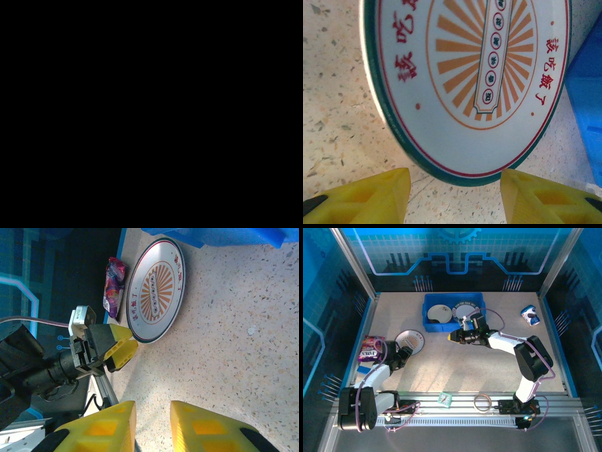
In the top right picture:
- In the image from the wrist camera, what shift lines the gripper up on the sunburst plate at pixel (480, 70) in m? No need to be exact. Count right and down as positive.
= [0.02, -0.04]
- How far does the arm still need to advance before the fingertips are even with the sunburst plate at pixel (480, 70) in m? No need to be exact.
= 0.05
